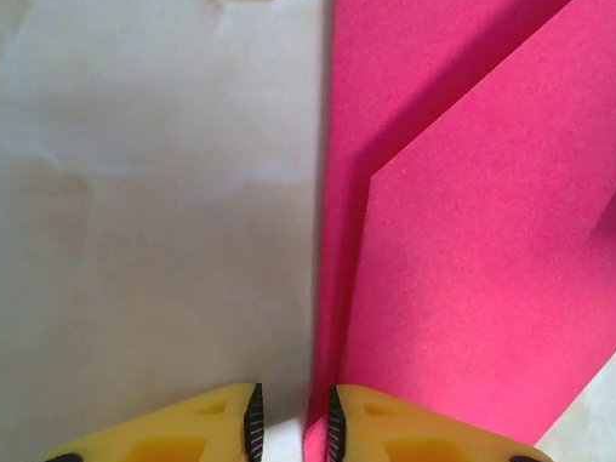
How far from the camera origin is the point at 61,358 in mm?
78

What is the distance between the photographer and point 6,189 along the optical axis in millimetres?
69

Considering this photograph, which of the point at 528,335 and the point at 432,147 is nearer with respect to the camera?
the point at 432,147

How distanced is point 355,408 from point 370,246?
1.14 inches

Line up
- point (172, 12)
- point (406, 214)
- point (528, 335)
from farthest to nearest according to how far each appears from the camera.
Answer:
point (528, 335) → point (406, 214) → point (172, 12)

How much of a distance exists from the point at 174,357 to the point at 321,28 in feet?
0.205

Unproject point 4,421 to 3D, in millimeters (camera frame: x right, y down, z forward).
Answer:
(-51, 32, 77)

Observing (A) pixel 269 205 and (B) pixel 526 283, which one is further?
(B) pixel 526 283

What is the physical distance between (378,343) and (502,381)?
0.123 feet

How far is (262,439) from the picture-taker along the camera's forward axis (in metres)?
0.094

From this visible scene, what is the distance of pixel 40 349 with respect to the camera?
76mm

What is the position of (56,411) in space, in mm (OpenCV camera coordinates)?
(-43, 31, 80)

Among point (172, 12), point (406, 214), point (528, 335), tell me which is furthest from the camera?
point (528, 335)

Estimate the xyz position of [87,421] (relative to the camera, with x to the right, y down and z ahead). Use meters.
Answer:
(-0.039, 0.034, 0.082)

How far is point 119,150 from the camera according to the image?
0.073 metres

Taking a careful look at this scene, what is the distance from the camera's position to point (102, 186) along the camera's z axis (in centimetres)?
7.3

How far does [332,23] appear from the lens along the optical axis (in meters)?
0.079

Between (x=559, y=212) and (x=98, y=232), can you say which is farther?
(x=559, y=212)

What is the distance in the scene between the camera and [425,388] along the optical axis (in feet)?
0.343

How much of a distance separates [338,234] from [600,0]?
71mm

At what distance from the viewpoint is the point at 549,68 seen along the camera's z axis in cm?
9.5

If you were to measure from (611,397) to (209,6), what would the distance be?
142 mm
